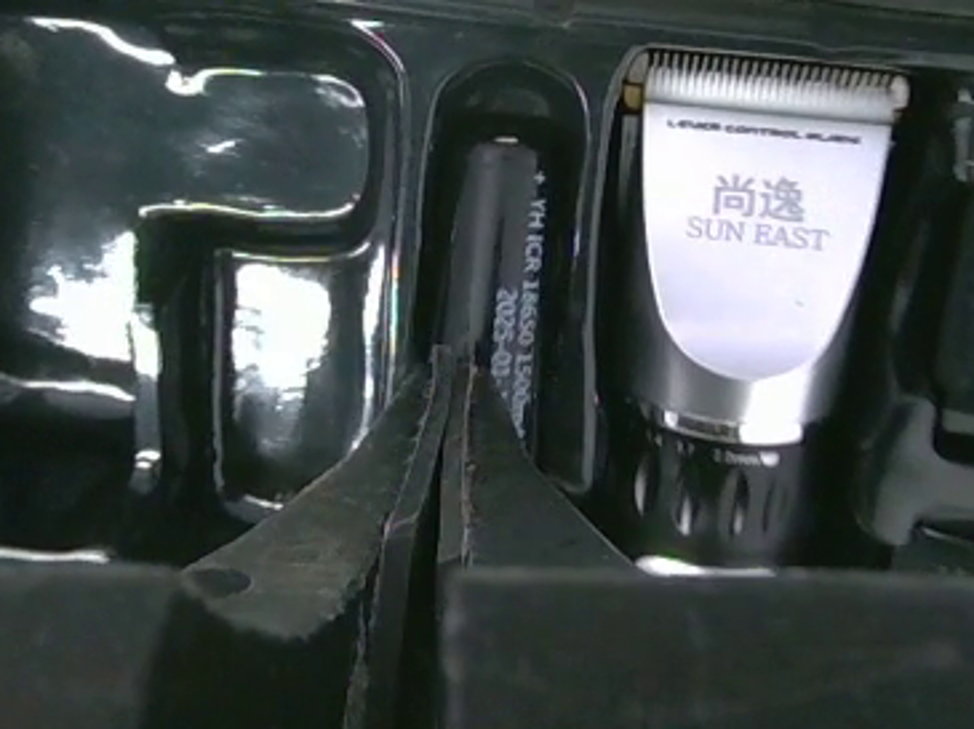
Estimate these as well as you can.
Question: Suppose the image is mirrored so that its left and right trade places. Is the clipper at pixel x=756, y=166 then on the left or right side?
1. left
2. right
Answer: 1

Question: Which of right or left would make the claim 'the clipper at pixel x=756, y=166 isn't on the gripper's ___' a lie, judging by the camera view?
1. right
2. left
Answer: 1

